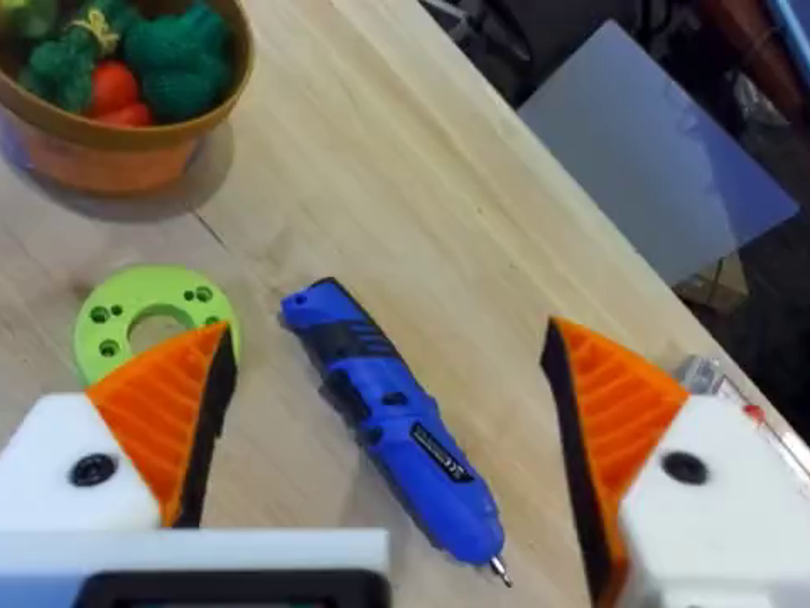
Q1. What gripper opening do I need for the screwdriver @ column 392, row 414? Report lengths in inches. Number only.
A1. 2.1

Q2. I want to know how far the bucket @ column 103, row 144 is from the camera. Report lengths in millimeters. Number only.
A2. 300

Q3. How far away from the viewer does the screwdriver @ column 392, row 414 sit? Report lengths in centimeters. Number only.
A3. 37.3

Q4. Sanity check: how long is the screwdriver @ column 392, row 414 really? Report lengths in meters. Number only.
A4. 0.201

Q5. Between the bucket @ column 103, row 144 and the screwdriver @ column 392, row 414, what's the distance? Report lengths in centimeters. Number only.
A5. 21.6

